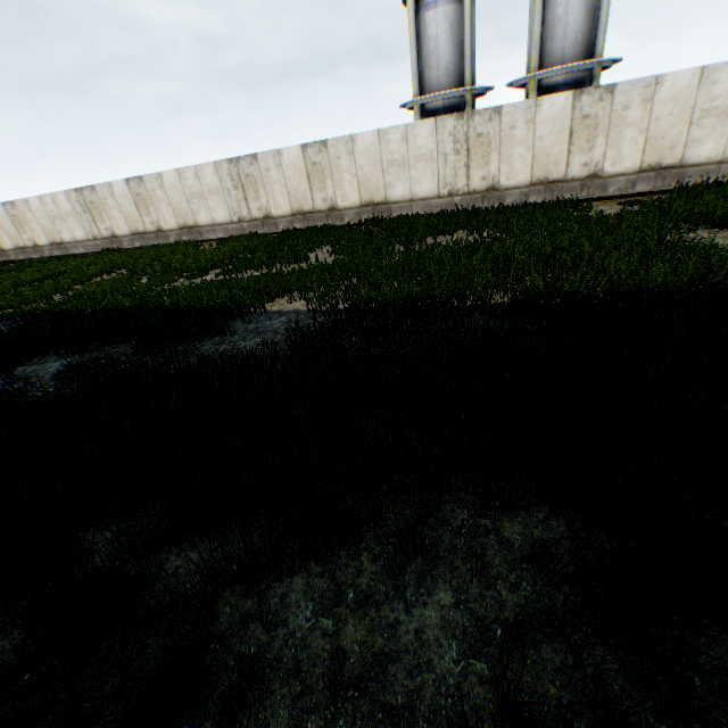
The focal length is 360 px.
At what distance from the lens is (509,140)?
14.3 m

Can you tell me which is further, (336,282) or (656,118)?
(656,118)

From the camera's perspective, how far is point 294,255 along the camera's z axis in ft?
41.9

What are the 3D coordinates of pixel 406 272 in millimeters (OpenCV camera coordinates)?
(982, -2109, 8383)

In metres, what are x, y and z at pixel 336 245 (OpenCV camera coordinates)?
(-1.06, -4.54, 13.91)

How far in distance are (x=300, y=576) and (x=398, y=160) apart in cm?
1679

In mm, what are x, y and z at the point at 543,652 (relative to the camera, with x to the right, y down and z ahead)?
(1070, 1722, 2174)

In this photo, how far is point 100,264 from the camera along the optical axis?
16.6 metres

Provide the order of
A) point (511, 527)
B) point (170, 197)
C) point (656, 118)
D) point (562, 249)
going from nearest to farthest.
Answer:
point (511, 527) → point (562, 249) → point (656, 118) → point (170, 197)

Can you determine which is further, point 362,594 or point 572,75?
point 572,75

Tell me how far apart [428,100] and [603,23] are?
25.9 feet

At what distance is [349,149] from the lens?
16.1m

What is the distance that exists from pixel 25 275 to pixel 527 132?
21941 mm

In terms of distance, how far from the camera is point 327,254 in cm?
1312

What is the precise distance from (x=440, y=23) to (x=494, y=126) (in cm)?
828

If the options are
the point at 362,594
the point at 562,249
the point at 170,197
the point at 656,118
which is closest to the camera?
the point at 362,594

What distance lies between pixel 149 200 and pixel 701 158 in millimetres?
25281

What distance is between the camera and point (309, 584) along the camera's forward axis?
2.74 m

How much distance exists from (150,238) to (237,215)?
644 centimetres

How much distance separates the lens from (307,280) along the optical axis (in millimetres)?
8961

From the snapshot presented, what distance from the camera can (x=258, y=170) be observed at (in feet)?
58.4

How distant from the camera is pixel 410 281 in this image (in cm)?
841
